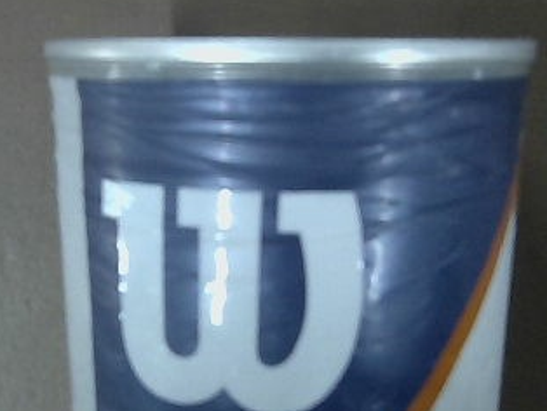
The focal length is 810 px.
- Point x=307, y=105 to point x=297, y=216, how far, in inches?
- It's about 0.5 inches.
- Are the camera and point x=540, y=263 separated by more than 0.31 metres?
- no
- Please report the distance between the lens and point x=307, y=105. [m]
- 0.101 metres from the camera.
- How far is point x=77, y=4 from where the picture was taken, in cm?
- Looks like 16.6 centimetres.
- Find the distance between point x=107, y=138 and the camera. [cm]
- Looks like 10.8 centimetres.
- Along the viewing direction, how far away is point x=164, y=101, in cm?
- 10.4 centimetres or so.
